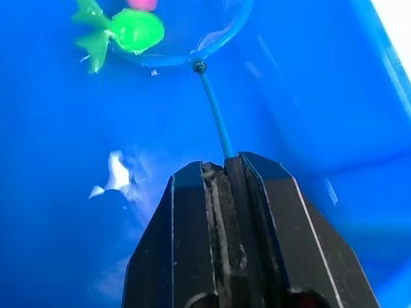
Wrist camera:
depth reading for the spot at (237, 195) - 3.0 in.
the spot at (84, 116) / the spot at (185, 150) distance - 1.9 in.
camera range to the spot at (253, 164) - 3.2 in.
direct distance the spot at (27, 121)–the spot at (253, 164) - 4.6 in.
the spot at (27, 121) camera distance - 6.4 in.
depth of the spot at (68, 114) - 6.6 in.
